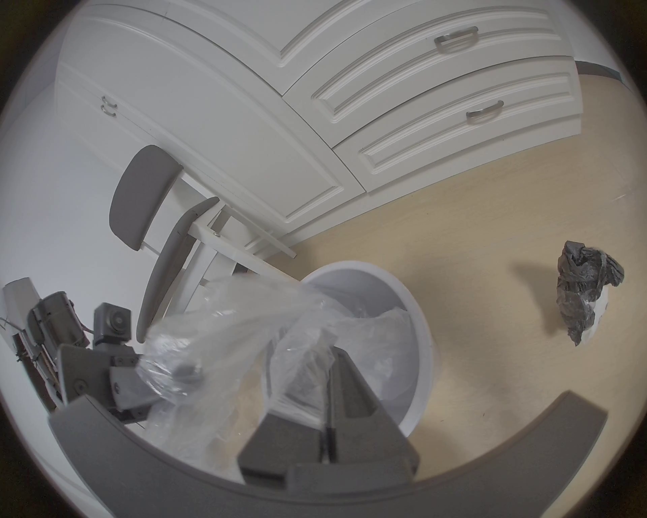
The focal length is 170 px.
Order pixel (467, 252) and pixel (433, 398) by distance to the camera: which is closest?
Pixel (433, 398)

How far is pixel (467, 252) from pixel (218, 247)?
Approximately 0.522 m

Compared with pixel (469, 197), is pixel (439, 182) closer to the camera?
No

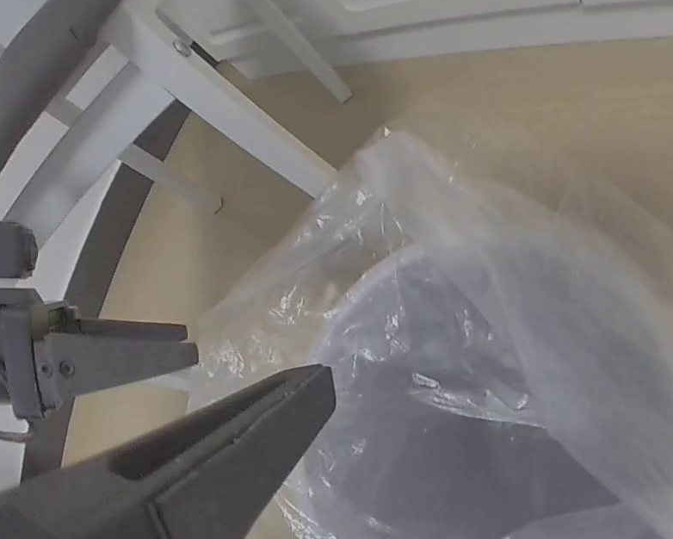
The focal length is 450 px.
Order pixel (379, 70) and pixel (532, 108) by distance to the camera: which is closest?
Pixel (532, 108)

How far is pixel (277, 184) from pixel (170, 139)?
Approximately 0.488 m

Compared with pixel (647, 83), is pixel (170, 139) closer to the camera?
No

